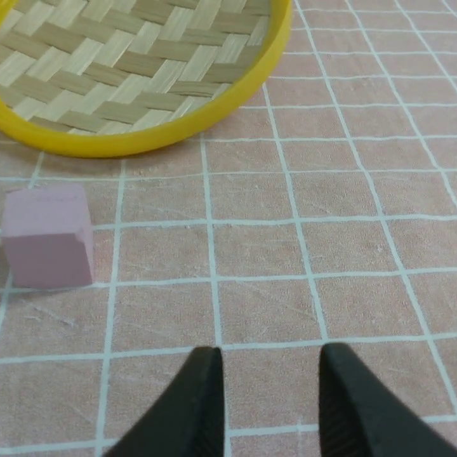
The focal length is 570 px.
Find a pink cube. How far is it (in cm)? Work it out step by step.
Position in the image: (47, 232)
Opposite edges: (43, 187), (50, 288)
Size in the image = √((50 - 43)² + (288 - 187)²) = 101 px
Physical size ≈ 4.7 cm
Distance = focal length · physical size / size in the image = 570 · 4.7 / 101 = 26.5 cm
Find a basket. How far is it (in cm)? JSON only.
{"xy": [100, 78], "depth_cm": 38.2}
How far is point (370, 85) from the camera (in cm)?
41.7
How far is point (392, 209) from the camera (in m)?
0.320
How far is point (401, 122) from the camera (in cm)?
38.3
